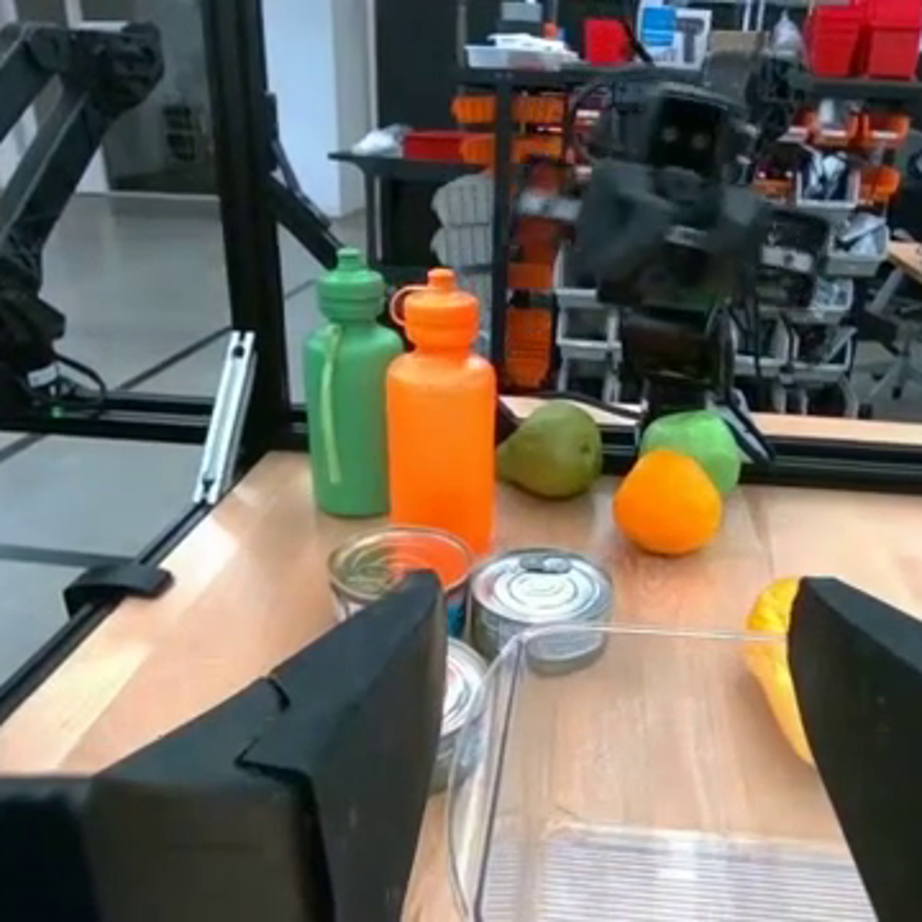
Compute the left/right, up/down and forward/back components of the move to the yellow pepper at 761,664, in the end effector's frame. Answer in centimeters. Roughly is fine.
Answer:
Right by 11 cm, down by 20 cm, forward by 28 cm
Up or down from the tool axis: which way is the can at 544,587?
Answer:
Down
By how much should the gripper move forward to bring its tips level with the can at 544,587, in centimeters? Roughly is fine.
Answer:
34 cm
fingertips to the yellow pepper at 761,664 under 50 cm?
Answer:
Yes
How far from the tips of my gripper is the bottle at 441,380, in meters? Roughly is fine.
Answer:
0.43 m
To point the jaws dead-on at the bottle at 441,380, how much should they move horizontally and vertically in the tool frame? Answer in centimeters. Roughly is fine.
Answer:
Left by 7 cm, down by 8 cm
